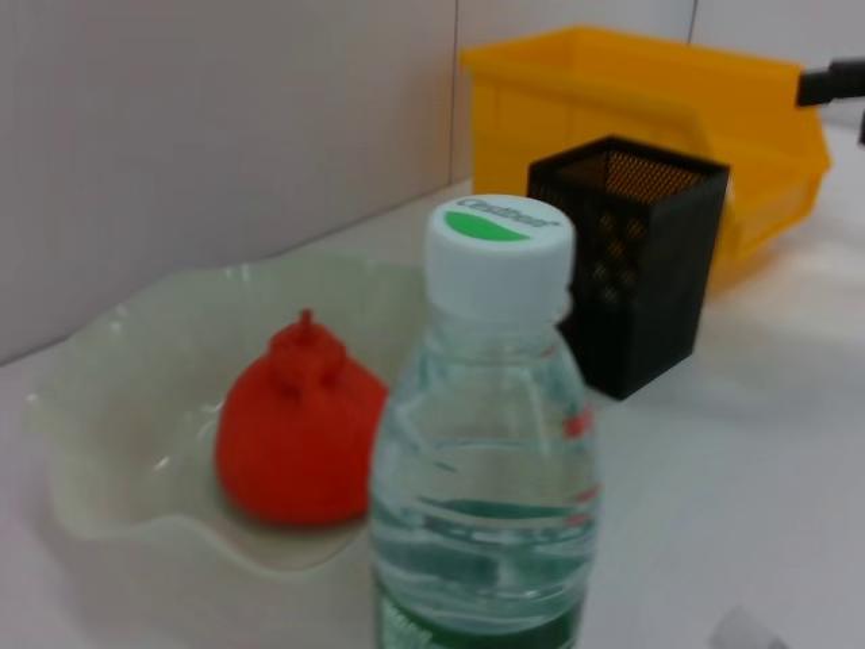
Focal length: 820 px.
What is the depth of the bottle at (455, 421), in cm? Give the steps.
Physical size ≈ 5.2 cm
Edge pixels: (381, 421), (589, 421)
Apparent size = 589 - 381 = 208 px
Distance = focal length · physical size / apparent size = 820 · 5.2 / 208 = 20.5 cm
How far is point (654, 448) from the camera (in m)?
0.389
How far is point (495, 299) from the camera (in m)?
0.173
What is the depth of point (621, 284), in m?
0.397
